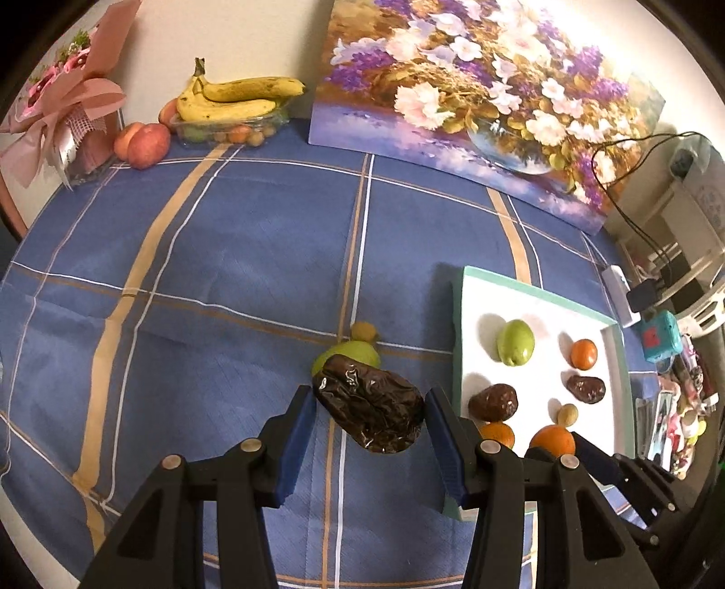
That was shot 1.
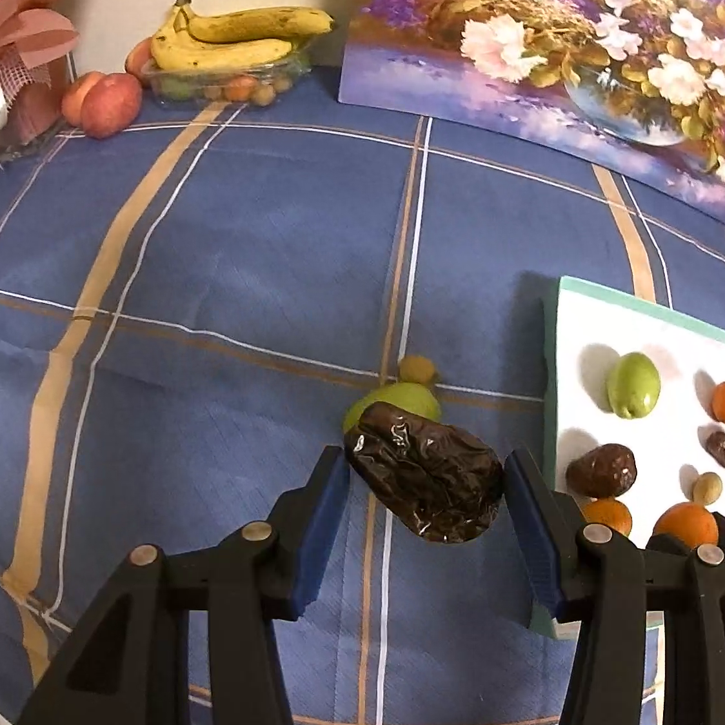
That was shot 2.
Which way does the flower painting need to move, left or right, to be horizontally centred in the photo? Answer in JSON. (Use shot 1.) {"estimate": "left"}
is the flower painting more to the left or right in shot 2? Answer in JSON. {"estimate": "right"}
